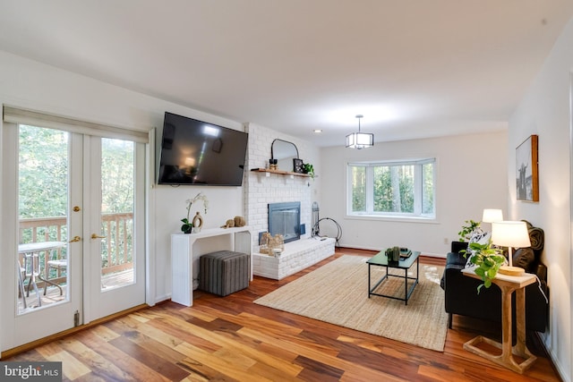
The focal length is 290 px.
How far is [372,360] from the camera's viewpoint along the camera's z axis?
2.25 m

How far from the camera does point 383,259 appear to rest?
11.9 feet

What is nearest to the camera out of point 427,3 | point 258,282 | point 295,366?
point 427,3

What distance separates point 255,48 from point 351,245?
211 inches

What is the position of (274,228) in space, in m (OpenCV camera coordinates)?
(-0.22, 0.67, 5.15)

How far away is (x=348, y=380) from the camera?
2002mm

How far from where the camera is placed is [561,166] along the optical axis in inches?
80.3

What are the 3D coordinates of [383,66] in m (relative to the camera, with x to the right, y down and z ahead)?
(0.83, -1.07, 2.47)

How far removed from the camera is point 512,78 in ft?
8.98

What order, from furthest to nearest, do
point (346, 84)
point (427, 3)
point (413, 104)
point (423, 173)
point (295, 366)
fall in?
point (423, 173)
point (413, 104)
point (346, 84)
point (295, 366)
point (427, 3)

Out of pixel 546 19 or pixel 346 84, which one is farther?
pixel 346 84

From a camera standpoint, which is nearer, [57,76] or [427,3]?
[427,3]

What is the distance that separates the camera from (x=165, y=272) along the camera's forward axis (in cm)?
348

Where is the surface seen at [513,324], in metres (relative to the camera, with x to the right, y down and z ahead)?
(1.93, 1.13, 2.44)

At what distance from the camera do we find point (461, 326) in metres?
2.77

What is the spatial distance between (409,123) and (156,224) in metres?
3.90

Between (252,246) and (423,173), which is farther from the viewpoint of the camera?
(423,173)

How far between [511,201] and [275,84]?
12.6 ft

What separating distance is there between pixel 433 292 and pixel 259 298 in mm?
2248

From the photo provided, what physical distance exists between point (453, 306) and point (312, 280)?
195cm

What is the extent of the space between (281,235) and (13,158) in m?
3.48

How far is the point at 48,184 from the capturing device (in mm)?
2574

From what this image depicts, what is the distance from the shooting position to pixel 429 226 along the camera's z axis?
19.1ft
